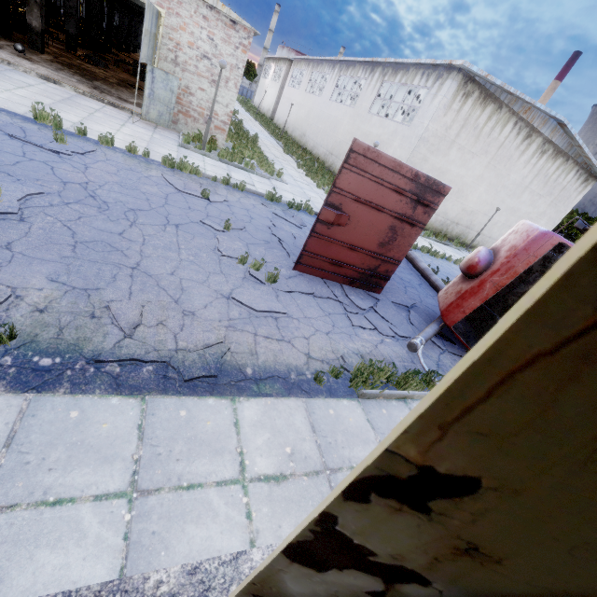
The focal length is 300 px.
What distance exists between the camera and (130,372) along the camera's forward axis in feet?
11.4

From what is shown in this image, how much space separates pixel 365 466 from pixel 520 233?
318 inches

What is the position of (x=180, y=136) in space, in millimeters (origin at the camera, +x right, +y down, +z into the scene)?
(-5188, -7116, 13125)

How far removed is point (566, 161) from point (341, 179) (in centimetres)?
2372

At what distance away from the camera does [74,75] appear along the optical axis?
1451 centimetres

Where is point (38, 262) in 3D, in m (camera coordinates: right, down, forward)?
(-3.68, -0.51, 4.23)

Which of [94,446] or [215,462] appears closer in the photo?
[94,446]

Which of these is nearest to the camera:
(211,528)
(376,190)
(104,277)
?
(211,528)

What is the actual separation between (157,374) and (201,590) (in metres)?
2.09

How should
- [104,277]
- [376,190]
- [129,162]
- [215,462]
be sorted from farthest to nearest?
[129,162], [376,190], [104,277], [215,462]

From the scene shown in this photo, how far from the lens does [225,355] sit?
4.26m

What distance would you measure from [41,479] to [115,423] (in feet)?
2.14

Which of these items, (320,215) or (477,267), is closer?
(320,215)

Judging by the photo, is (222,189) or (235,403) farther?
(222,189)

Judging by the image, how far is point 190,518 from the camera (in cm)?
261

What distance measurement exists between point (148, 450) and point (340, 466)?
216 cm

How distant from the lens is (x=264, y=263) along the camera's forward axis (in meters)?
6.40

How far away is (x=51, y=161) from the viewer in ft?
22.2

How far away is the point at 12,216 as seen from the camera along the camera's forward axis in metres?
4.77

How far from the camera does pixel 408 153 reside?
17281mm

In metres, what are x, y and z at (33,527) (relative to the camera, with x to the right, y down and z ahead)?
(-1.94, 1.68, 2.18)

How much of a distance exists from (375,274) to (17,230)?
23.2 ft

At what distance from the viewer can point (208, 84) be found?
13.7 metres
